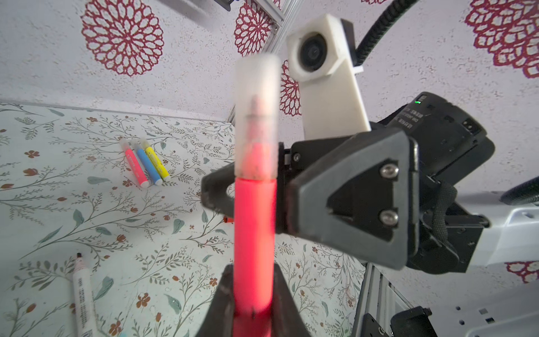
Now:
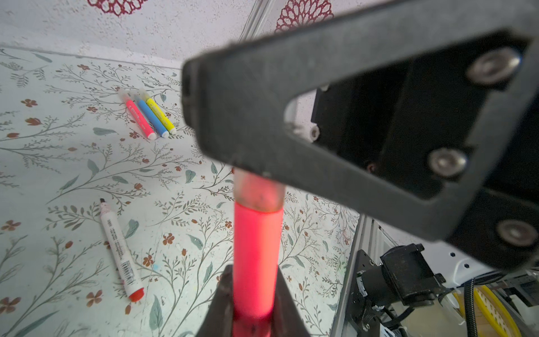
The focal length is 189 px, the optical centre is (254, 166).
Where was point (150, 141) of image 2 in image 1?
[142, 189]
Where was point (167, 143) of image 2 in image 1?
[159, 191]
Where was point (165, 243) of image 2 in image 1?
[139, 305]
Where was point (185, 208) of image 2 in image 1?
[168, 263]
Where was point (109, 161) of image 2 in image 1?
[96, 210]
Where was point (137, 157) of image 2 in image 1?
[126, 206]
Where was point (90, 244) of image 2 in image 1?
[54, 307]
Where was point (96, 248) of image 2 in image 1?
[59, 313]
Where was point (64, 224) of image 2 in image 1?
[33, 283]
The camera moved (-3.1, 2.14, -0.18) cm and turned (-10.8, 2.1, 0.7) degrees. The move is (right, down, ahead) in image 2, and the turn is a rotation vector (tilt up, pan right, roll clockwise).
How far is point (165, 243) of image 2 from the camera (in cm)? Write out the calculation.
In image 1: (139, 305)
Lens distortion: small, but non-square pixels can throw off triangulation
Estimated depth ≈ 27.2 cm
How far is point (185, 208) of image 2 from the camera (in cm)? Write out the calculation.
In image 1: (168, 263)
Lens distortion: small, but non-square pixels can throw off triangulation
Estimated depth ≈ 32.1 cm
